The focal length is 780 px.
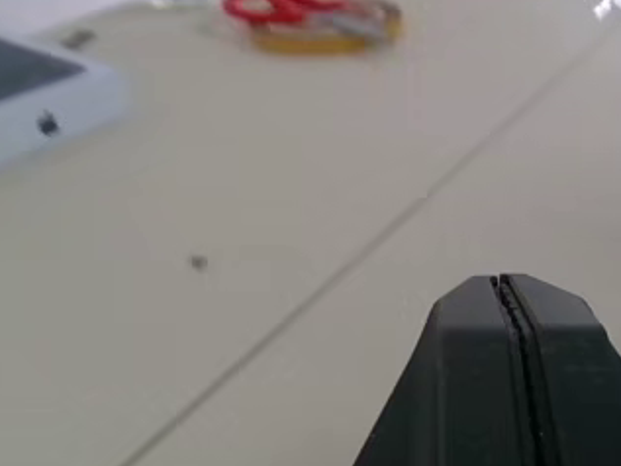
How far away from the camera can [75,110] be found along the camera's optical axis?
0.43 m

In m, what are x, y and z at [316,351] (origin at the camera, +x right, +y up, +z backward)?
(0.002, -0.037, -0.245)

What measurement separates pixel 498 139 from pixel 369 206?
3.30 inches

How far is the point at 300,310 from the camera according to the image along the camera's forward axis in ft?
0.87

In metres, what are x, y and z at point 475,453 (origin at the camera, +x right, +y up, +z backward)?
(0.013, -0.018, -0.061)

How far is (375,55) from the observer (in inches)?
19.20

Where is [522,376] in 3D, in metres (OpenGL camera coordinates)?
(0.019, -0.013, -0.069)

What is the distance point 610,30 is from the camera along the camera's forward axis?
48.8cm

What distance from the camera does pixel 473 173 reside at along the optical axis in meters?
0.34

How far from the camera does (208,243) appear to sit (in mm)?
311

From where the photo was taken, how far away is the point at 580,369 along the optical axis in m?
0.07

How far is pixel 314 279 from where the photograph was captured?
0.28 m

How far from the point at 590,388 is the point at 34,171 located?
367 millimetres

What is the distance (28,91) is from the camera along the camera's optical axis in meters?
0.41
